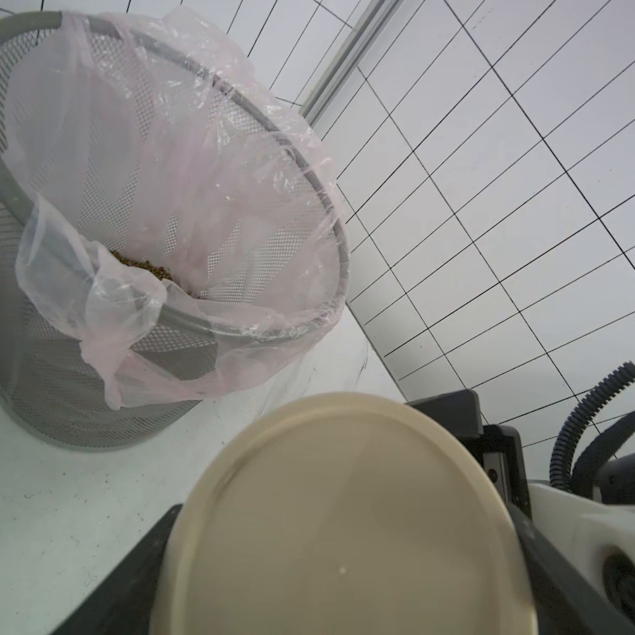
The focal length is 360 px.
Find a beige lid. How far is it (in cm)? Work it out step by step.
Pixel: (345, 527)
Edges: (180, 514), (507, 514)
Span in pixels = 507 - 180 = 327 px
Physical span: about 7.6 cm
Depth = focal length * physical span / span in pixels = 360 * 7.6 / 327 = 8.4 cm
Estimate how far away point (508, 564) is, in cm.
7.9
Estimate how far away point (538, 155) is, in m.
0.553
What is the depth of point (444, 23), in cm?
58.0
